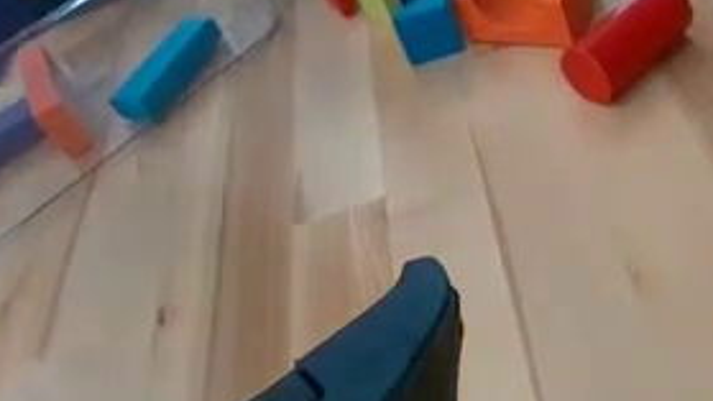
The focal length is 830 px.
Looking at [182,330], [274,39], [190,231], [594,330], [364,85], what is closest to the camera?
[594,330]

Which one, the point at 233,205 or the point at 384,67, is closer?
the point at 233,205

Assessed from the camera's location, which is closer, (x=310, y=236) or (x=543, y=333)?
(x=543, y=333)

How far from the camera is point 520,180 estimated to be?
1.134ft

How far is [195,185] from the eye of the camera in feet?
1.421

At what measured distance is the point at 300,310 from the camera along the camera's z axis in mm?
344

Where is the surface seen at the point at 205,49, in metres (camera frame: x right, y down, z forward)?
(-0.086, -0.089, 0.506)

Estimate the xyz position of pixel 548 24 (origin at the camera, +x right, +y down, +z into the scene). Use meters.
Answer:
(0.093, -0.086, 0.391)

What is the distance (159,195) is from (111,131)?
0.068 metres

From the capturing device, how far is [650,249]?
0.295m

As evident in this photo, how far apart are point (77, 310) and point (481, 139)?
7.66 inches

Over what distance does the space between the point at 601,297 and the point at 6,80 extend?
30.6 cm

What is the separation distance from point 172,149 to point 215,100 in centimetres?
3.8

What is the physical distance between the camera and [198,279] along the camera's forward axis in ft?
1.253

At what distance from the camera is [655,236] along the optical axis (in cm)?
29.7

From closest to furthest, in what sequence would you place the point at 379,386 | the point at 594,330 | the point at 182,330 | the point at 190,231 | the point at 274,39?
1. the point at 379,386
2. the point at 594,330
3. the point at 182,330
4. the point at 190,231
5. the point at 274,39

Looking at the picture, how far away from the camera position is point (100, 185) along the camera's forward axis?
46.5cm

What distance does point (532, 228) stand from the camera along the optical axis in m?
0.325

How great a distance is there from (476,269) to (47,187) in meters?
0.255

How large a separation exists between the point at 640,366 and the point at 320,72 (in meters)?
0.259

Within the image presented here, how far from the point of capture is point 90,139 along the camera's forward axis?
0.475 metres

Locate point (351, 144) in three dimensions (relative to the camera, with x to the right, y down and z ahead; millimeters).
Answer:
(-1, -27, 407)

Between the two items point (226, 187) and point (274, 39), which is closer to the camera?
point (226, 187)
